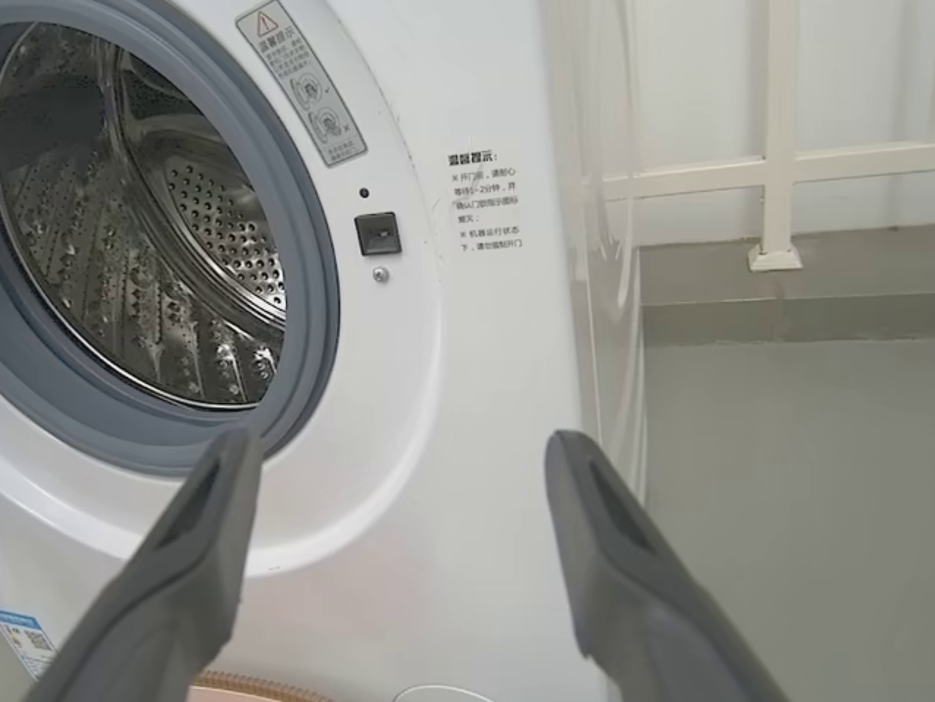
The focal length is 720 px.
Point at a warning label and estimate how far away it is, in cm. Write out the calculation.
Pixel: (267, 25)
Edge pixels: (256, 10), (352, 157)
Size in pixels = √((352 - 256)² + (157 - 10)²) = 176 px
Actual size ≈ 8.3 cm
Depth = focal length × actual size / size in pixels = 720 × 8.3 / 176 = 34.0 cm
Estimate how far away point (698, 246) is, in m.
1.153
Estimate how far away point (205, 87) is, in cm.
36.4
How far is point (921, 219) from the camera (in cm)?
106.7
